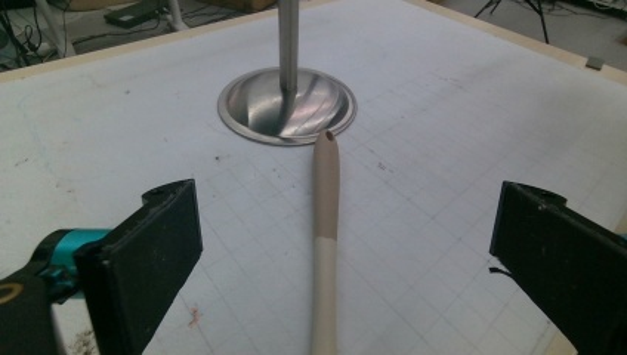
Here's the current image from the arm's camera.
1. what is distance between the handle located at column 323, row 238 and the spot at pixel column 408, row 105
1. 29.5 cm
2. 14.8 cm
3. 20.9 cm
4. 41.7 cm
3.
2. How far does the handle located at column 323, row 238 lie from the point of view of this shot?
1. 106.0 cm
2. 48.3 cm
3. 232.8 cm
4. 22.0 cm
4.
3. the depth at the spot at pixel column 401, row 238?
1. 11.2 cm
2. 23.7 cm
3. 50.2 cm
2.
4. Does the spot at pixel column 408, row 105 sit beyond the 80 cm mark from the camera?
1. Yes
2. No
2.
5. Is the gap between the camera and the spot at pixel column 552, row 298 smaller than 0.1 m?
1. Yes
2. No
1.
